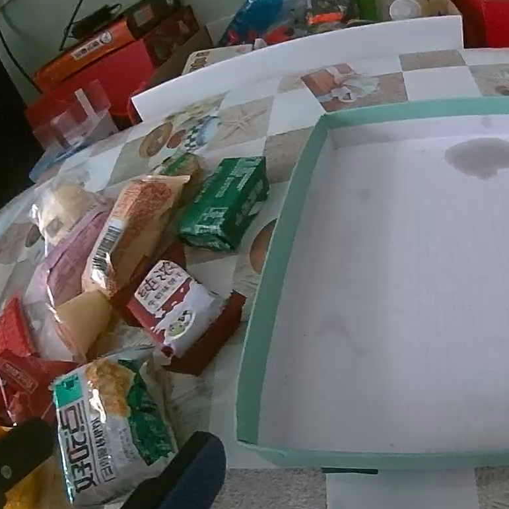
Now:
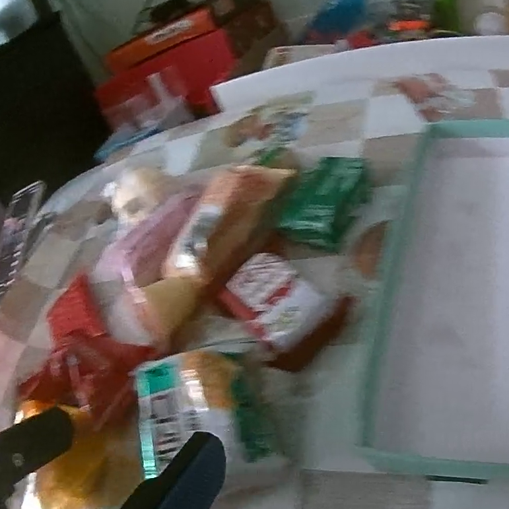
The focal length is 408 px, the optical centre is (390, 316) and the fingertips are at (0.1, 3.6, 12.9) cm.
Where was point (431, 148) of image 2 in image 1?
[327, 139]
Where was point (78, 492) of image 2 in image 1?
[17, 508]
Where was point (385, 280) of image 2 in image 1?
[264, 278]
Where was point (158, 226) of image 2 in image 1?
[74, 243]
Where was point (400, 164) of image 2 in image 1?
[297, 158]
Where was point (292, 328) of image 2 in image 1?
[184, 331]
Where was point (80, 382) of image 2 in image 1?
[9, 401]
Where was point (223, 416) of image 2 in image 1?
[121, 421]
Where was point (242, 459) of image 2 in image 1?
[143, 462]
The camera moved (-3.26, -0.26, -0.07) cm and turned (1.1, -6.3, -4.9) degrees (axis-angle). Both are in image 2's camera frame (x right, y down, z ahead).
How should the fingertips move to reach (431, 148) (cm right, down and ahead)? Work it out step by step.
Same point in image 1: (327, 139)
Lens distortion: too large to triangulate
Depth by eye ~ 27.7 cm
Right of the camera ~ 3.0 cm
Down from the camera ~ -12.2 cm
Offset = (right, down, depth) - fingertips = (3.0, -12.2, 27.7) - (0.1, 3.6, 12.9) = (2.9, -15.8, 14.8) cm
Would closing now pinch that exact spot? no
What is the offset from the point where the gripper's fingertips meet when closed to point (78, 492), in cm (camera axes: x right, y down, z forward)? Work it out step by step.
Same point in image 1: (17, 508)
Lens distortion: too large to triangulate
Depth by eye ~ 15.5 cm
Right of the camera ~ -16.7 cm
Down from the camera ~ 9.5 cm
Offset = (right, down, depth) - fingertips = (-16.7, 9.5, 15.5) - (0.1, 3.6, 12.9) = (-16.8, 5.9, 2.6) cm
Would closing now pinch that exact spot? no
